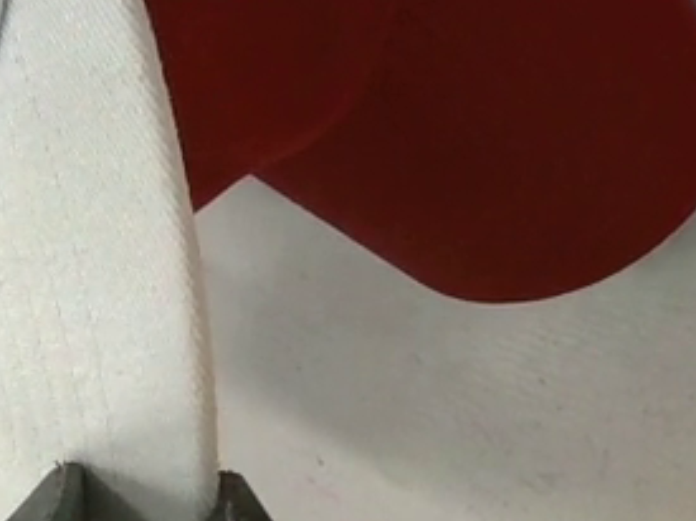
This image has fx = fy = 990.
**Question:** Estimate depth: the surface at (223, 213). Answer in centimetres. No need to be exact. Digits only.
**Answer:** 39

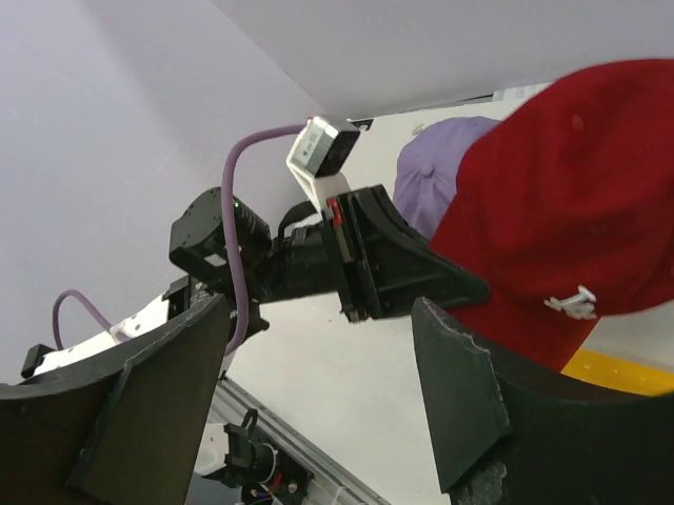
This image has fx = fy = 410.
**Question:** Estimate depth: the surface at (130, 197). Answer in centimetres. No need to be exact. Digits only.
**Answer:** 82

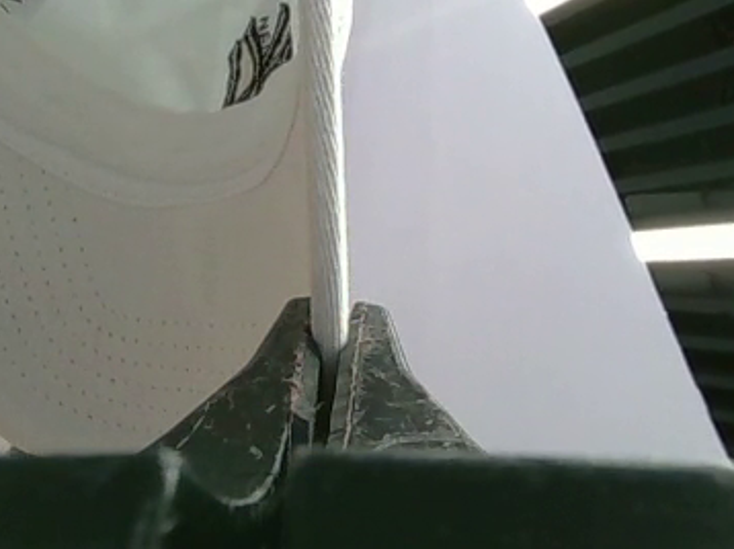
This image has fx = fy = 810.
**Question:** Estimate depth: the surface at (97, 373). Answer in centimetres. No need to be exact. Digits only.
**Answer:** 22

